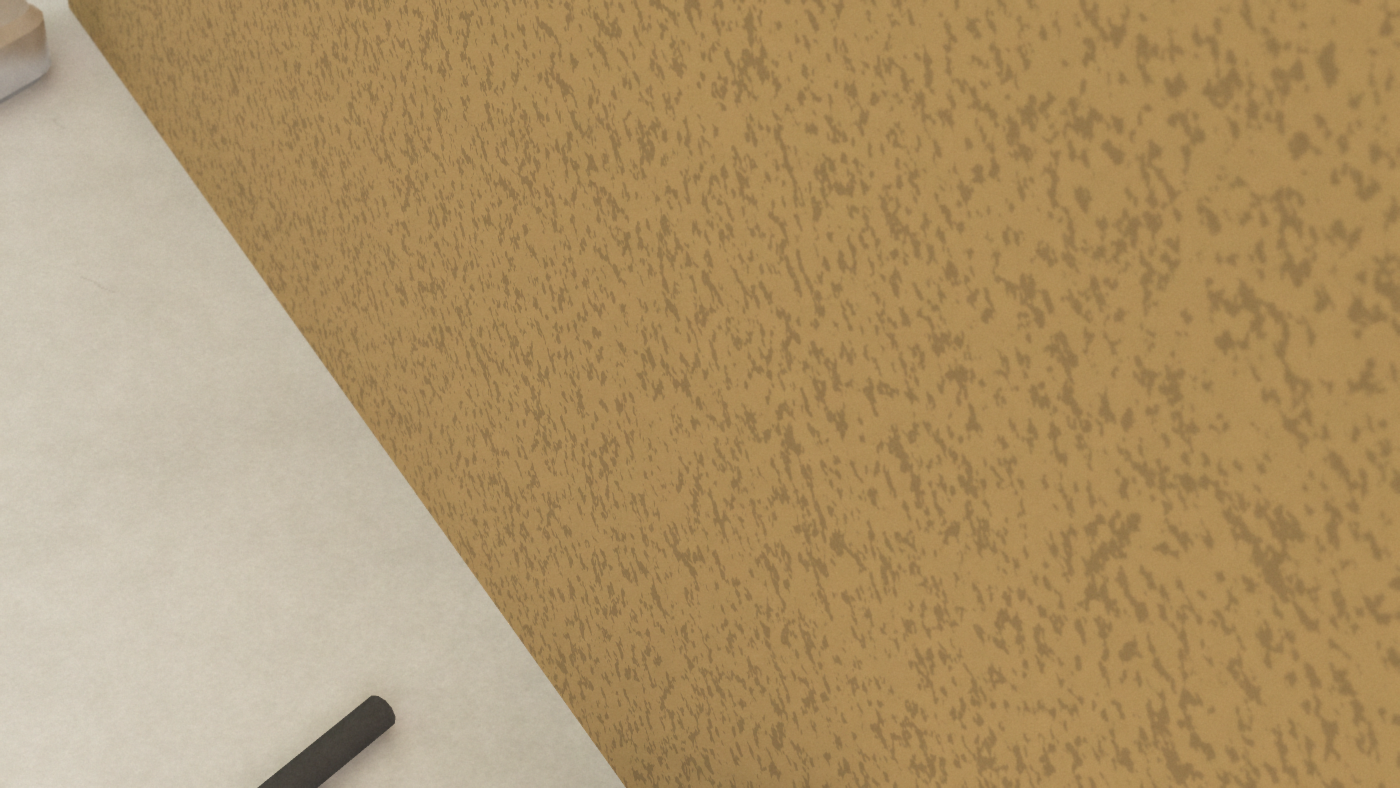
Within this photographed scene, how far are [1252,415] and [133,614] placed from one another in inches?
6.89

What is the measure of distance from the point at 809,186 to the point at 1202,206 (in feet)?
0.16

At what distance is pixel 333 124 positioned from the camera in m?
0.29

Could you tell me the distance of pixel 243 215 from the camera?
1.137 feet

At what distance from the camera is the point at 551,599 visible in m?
0.26

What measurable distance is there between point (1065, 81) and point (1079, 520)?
0.03 metres

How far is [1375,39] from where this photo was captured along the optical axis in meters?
0.12

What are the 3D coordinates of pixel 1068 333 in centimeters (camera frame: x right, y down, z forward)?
(2.3, -0.4, 15.2)

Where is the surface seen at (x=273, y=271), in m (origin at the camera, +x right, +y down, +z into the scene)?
(-0.058, -0.017, 0.339)

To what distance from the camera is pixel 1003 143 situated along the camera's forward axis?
15.4 centimetres

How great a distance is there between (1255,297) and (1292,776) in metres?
0.03

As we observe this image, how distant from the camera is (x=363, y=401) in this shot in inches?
12.32

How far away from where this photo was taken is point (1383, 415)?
126mm

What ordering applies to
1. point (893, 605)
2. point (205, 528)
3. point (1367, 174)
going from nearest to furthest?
point (1367, 174), point (893, 605), point (205, 528)

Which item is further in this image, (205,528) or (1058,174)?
(205,528)

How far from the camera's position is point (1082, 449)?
0.15m

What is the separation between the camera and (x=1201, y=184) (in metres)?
0.14

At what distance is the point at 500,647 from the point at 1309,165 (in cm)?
16.4

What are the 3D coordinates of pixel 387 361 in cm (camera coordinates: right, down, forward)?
(-3.7, -0.4, 29.8)

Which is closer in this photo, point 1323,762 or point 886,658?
point 1323,762

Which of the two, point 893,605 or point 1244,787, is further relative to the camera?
point 893,605

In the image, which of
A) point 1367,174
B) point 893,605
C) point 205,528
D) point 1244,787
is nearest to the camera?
point 1367,174
